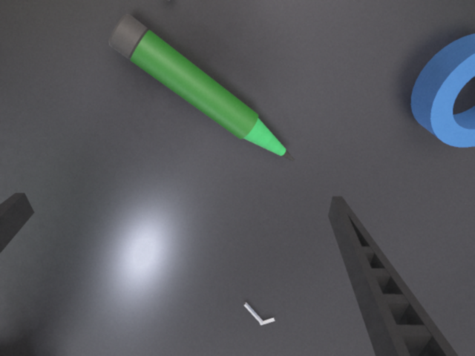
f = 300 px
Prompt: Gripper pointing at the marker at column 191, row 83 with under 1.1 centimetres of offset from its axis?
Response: no

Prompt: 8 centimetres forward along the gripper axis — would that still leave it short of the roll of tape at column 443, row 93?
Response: no

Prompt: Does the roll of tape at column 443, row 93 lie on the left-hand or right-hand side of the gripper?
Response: right

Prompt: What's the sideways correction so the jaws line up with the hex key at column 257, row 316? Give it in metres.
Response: right 0.037 metres

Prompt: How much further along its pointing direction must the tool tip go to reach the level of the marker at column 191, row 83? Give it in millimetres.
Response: approximately 57 millimetres

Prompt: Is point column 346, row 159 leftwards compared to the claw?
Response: no

